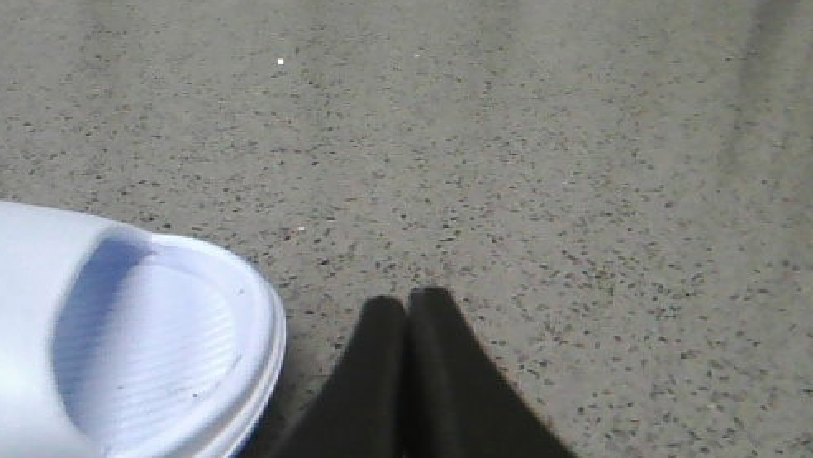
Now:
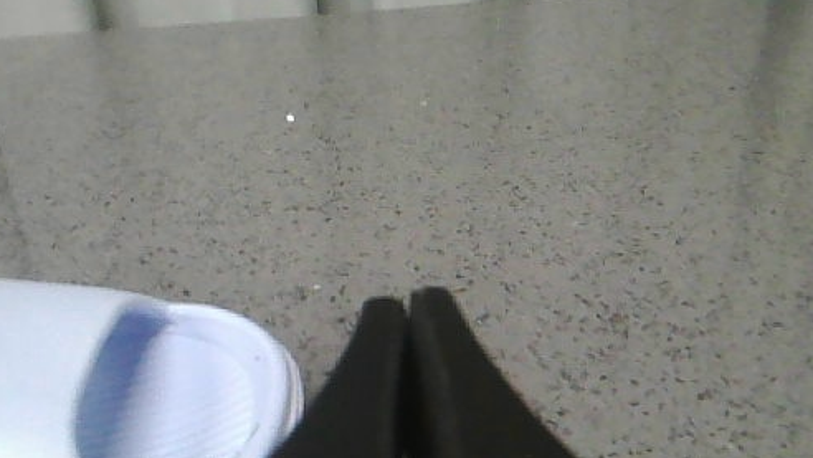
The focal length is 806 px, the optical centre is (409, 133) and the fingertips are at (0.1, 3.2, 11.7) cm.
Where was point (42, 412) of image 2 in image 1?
[18, 332]
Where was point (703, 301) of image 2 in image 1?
[689, 264]
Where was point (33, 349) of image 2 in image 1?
[11, 269]
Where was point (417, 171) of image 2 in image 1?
[407, 121]
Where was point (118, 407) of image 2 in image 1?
[95, 332]
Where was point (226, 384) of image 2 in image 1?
[208, 316]
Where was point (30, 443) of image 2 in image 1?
[5, 362]
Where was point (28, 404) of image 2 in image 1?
[5, 323]
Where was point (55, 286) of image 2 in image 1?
[38, 209]
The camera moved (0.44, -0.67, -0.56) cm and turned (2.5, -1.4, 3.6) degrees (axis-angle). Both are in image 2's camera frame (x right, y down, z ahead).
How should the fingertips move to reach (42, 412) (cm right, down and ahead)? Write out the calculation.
Same point in image 1: (18, 332)
Lens distortion: small
With the camera's turn undone = (18, 332) rotated by (-2.5, 1.4, -3.6) degrees = (52, 391)
Shift in y = 391 - 412 = -21 px
Pixels from centre = 391 - 133 = 258 px
Depth = (focal length * move down - pixels from centre * move ahead) / shift = (806 * (-0.67) - 258 * (-0.56)) / (-21) = (-540.02 - (-144.48)) / (-21) = -395.54 / (-21) = 18.8 cm
Right of the camera = (x - centre x) * depth / focal length = (42 - 409) * 18.8 / 806 = -8.6 cm
Down from the camera = (y - centre y) * depth / focal length = (412 - 133) * 18.8 / 806 = 6.5 cm
From the fingertips = (right, down, depth) - fingertips = (-8.6, 6.5, 18.8) - (0.1, 3.2, 11.7) = (-8.7, 3.3, 7.1) cm
If I closed now, would that point be between the fingertips? no
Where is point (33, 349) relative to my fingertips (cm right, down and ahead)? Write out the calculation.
Same point in image 1: (11, 269)
Lens distortion: small
With the camera's turn undone = (11, 269) rotated by (-2.5, 1.4, -3.6) degrees = (42, 328)
Shift in y = 328 - 349 = -21 px
Pixels from centre = 328 - 133 = 195 px
Depth = (focal length * move down - pixels from centre * move ahead) / shift = (806 * (-0.67) - 195 * (-0.56)) / (-21) = (-540.02 - (-109.2)) / (-21) = -430.82 / (-21) = 20.5 cm
Right of the camera ≈ -9.4 cm
Down from the camera ≈ 5.4 cm
From the fingertips = (right, down, depth) - fingertips = (-9.4, 5.4, 20.5) - (0.1, 3.2, 11.7) = (-9.5, 2.2, 8.8) cm
If I closed now, would that point be between the fingertips? no
